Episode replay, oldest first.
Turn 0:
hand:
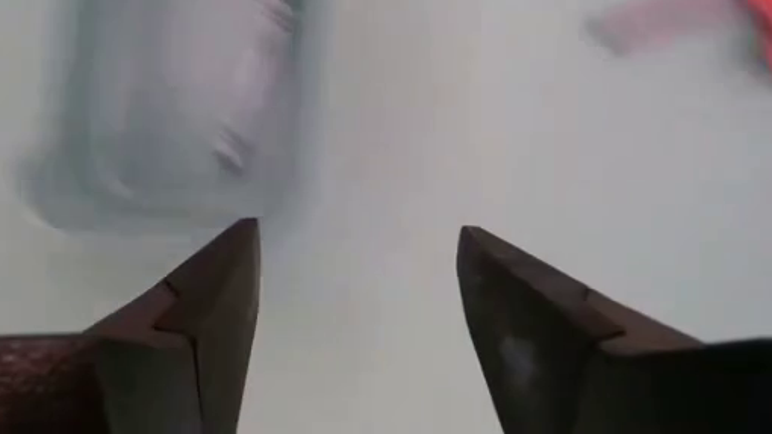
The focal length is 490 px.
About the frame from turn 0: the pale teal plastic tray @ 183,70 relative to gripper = Left 2.9 inches; up 0.6 inches; forward 5.2 inches.
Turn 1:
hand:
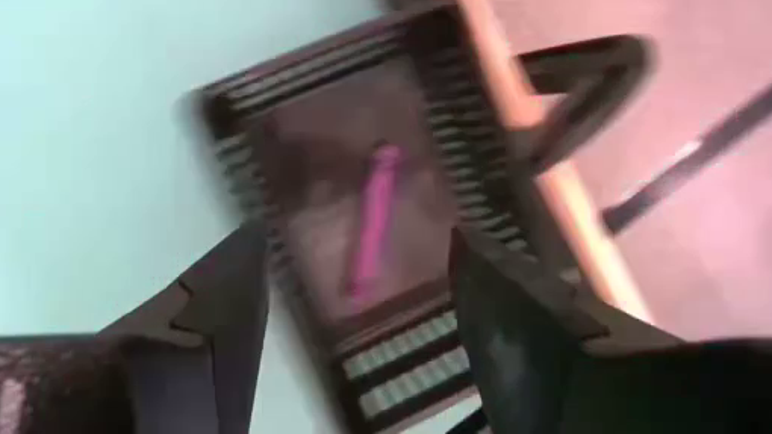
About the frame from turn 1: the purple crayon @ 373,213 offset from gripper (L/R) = Right 0.6 inches.
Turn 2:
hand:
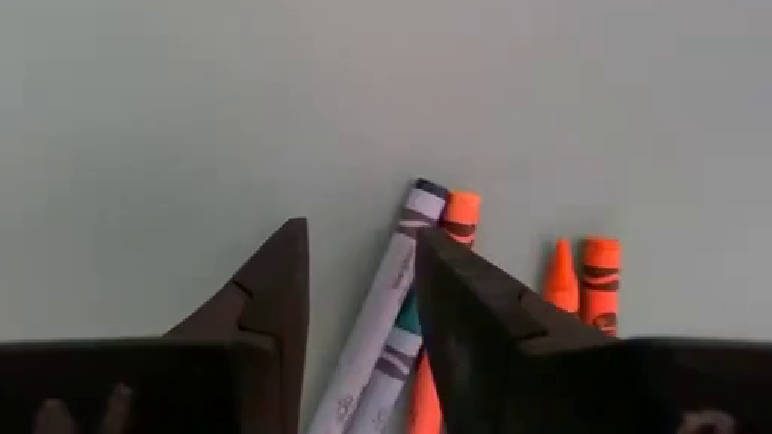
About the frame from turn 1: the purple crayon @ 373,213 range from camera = 9.3 inches.
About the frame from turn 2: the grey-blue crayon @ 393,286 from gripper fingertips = 0.6 inches.
